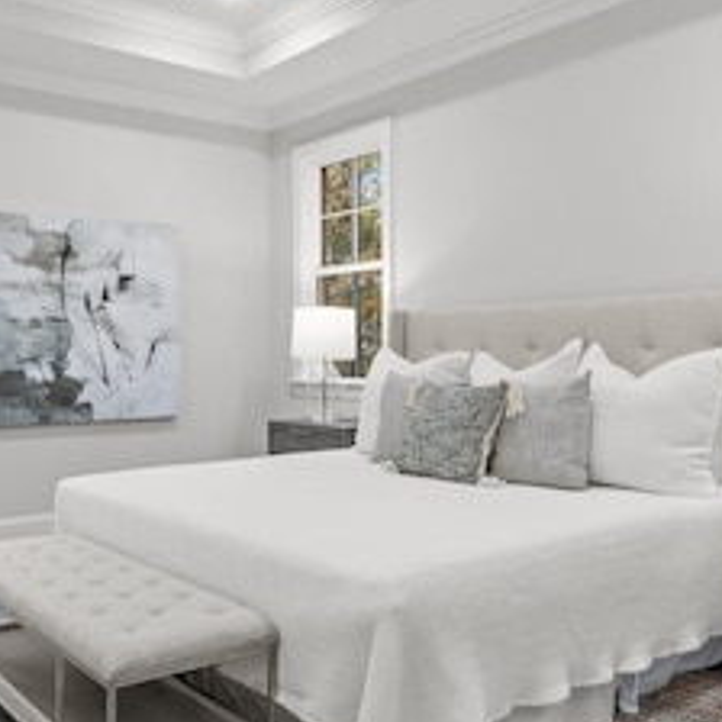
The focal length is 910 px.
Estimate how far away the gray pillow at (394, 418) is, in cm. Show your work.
Edge pixels: (410, 370), (374, 460)
Actual size ~ 40.9 cm
Size in the image = sqrt((410 - 374)**2 + (460 - 370)**2) = 97 px
Depth = focal length * actual size / size in the image = 910 * 40.9 / 97 = 383.7 cm
